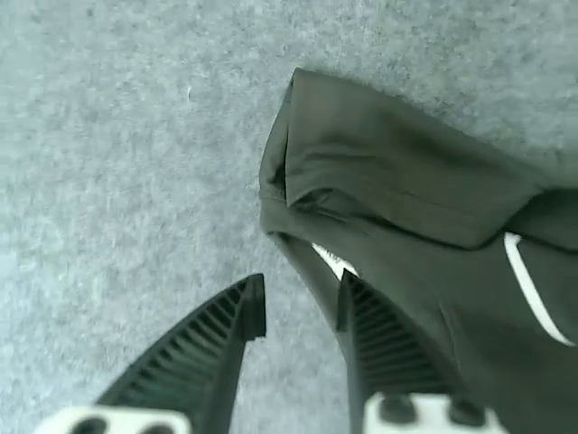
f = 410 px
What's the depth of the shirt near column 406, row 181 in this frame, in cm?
21.1 centimetres.
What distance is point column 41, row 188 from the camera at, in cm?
25.0 centimetres.
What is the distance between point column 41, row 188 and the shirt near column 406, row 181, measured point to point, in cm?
21.5 centimetres.
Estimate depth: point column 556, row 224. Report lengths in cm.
20.1 centimetres.
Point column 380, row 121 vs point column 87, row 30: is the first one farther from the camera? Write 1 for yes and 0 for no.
0
